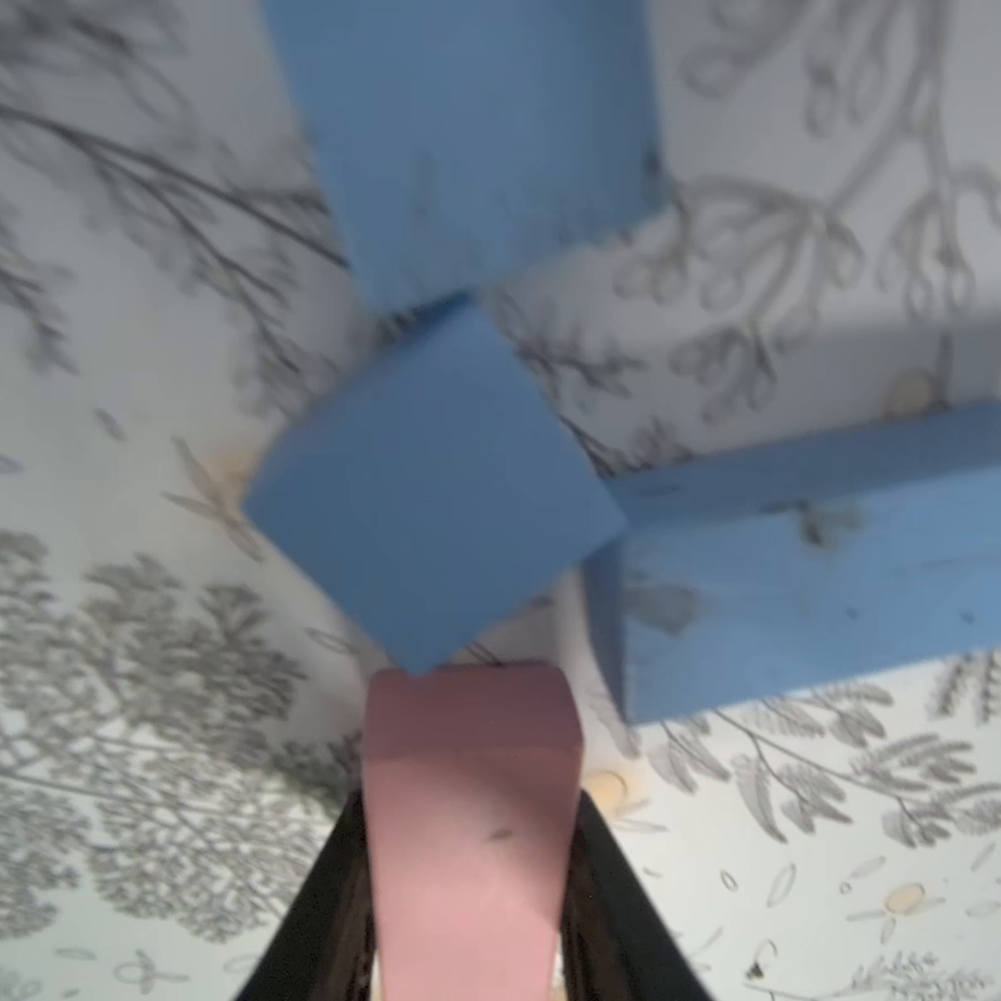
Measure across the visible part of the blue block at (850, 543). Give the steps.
Real span ≈ 3.0 cm
Edges: (826, 434), (879, 669)
Span in the image = √((879 − 826)² + (669 − 434)²) = 241 px
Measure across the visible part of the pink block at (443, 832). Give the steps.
Real span ≈ 2.8 cm
Edges: (367, 832), (572, 832)
Span in the image = 572 − 367 = 205 px
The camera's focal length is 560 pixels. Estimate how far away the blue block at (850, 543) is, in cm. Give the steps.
Distance = focal length × real span ÷ span in the image = 560 × 3.0 ÷ 241 = 7.0 cm
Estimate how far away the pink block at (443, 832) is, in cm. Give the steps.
Distance = focal length × real span ÷ span in the image = 560 × 2.8 ÷ 205 = 7.6 cm
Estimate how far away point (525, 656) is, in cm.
8.6
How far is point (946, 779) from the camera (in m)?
0.112
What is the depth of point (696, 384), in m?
0.072
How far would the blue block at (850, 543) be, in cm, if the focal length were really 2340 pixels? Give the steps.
Distance = focal length × real span ÷ span in the image = 2340 × 3.0 ÷ 241 = 29.1 cm
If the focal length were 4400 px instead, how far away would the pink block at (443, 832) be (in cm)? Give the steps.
Distance = focal length × real span ÷ span in the image = 4400 × 2.8 ÷ 205 = 60.1 cm
